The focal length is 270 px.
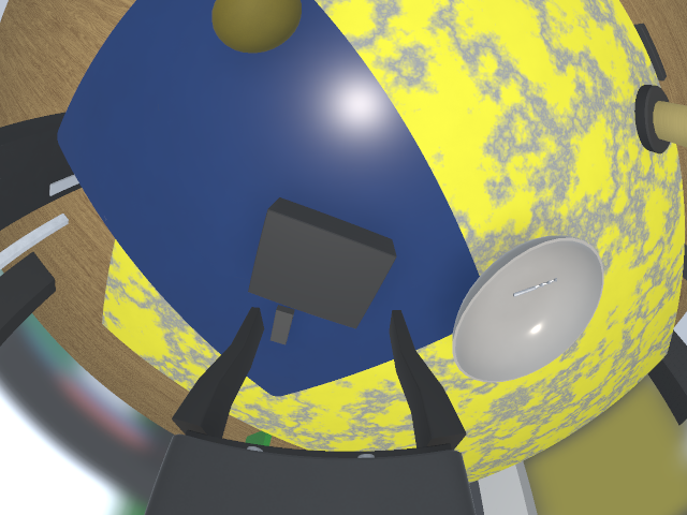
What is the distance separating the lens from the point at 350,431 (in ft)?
1.454

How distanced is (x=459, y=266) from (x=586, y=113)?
226 millimetres

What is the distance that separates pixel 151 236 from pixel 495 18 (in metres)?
0.423

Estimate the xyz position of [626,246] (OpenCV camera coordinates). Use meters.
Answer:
(0.404, -0.016, 0.230)

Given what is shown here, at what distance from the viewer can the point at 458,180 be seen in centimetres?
21.9

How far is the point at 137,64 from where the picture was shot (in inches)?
6.59

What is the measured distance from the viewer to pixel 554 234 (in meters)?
0.235

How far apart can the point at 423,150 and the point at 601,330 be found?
45.8 cm

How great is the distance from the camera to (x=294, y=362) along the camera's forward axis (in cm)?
34.3

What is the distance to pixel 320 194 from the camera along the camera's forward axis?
0.233 m

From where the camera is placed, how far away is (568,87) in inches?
6.27

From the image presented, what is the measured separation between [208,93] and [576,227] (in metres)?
0.411

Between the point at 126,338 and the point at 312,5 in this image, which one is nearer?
the point at 312,5

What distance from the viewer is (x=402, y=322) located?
0.125 meters

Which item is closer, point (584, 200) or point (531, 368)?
point (584, 200)

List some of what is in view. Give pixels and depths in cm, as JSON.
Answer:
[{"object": "bowl", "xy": [531, 317], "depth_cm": 28.3}, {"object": "ball", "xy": [256, 23], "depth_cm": 11.8}, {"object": "block", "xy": [281, 324], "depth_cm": 29.5}, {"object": "box", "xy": [319, 263], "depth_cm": 22.5}]

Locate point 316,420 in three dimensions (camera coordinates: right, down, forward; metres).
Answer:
(-0.050, 0.295, 0.424)

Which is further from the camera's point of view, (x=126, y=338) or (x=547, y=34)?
(x=126, y=338)
